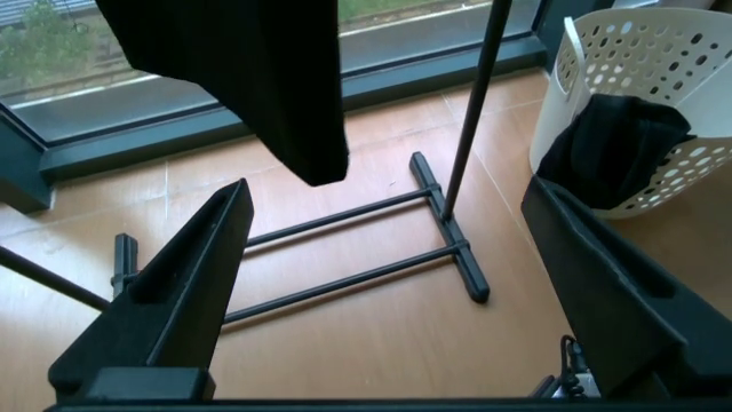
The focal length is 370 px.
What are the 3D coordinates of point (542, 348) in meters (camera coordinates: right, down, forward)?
(0.344, 0.272, 0.709)

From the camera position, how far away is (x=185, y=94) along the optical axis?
95.8 centimetres

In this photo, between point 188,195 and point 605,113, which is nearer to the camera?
point 605,113

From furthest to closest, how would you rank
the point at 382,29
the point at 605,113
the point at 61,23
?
the point at 382,29, the point at 61,23, the point at 605,113

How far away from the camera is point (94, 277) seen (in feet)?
2.634

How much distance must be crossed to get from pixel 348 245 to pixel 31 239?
73.6cm

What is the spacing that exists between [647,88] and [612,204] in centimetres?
41.4

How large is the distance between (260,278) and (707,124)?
984mm

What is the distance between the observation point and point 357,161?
0.947 metres

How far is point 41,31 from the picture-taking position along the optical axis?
75.0 centimetres

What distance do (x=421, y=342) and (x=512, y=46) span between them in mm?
891

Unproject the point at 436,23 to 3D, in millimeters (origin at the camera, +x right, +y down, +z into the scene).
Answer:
(199, -489, 1000)

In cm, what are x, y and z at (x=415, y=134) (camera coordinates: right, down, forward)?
(14.1, -18.8, 98.6)

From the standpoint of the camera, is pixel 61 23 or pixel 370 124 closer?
pixel 61 23

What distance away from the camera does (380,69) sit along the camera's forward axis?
1.055 meters

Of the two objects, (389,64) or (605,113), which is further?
(389,64)

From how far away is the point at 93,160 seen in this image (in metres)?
0.919

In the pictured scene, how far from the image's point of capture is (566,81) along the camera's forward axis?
0.674m

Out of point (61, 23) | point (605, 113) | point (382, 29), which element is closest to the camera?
point (605, 113)

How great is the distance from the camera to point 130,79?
882mm

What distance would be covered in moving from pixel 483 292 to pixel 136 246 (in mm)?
752

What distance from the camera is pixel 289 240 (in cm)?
83.2

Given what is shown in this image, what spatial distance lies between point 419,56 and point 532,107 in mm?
343
